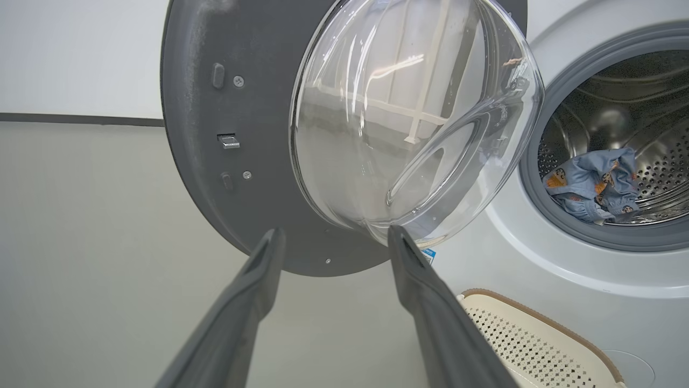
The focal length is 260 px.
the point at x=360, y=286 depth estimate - 0.623 metres.
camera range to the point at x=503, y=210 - 0.481 metres.
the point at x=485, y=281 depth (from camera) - 0.541 metres.
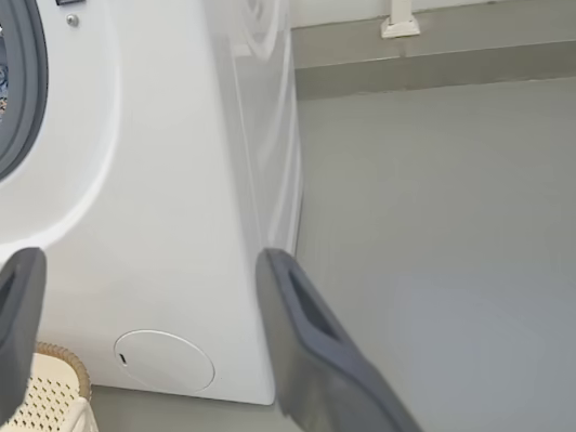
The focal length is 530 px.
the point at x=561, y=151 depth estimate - 0.864 metres.
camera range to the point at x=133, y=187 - 0.376 metres.
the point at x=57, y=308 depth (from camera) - 0.470 metres.
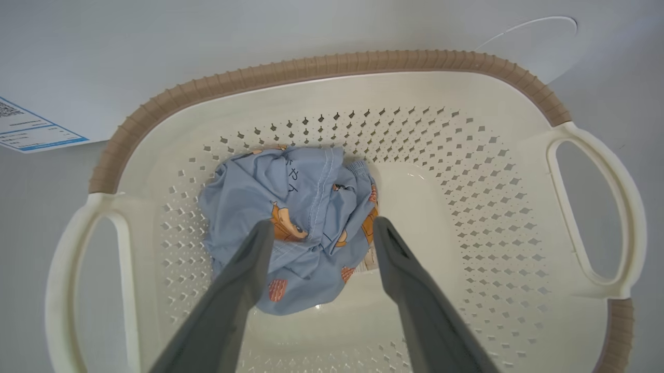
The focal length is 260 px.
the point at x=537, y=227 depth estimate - 0.166 metres.
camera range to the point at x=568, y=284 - 0.147 metres.
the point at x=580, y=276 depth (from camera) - 0.141 metres.
